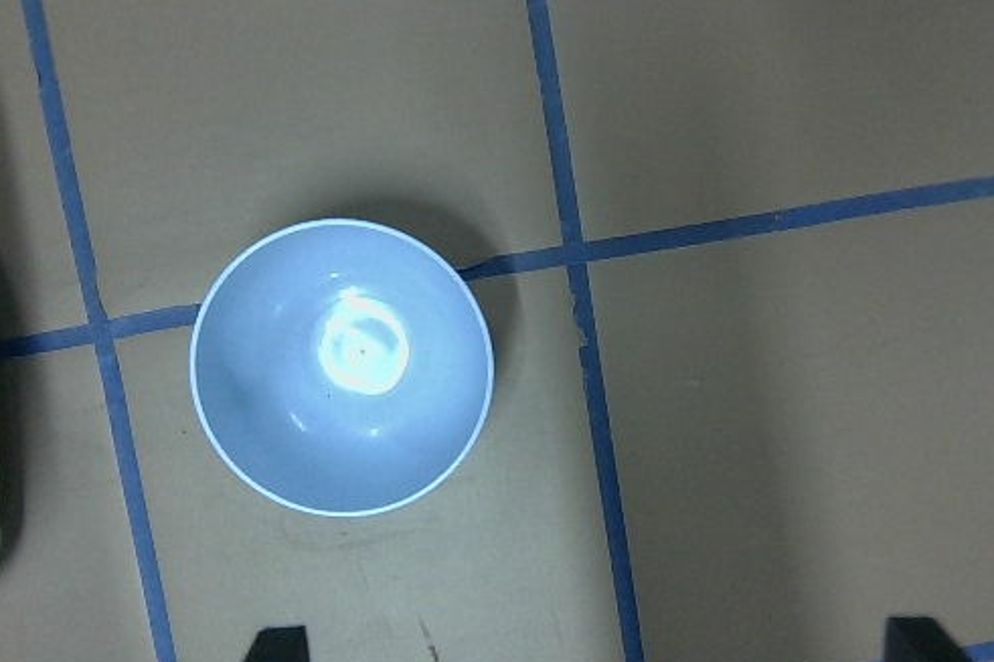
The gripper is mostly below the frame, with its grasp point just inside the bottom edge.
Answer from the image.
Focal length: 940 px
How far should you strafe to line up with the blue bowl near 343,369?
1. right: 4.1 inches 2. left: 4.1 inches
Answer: 2
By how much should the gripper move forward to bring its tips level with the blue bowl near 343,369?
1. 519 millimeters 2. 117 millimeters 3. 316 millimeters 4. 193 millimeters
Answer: 3
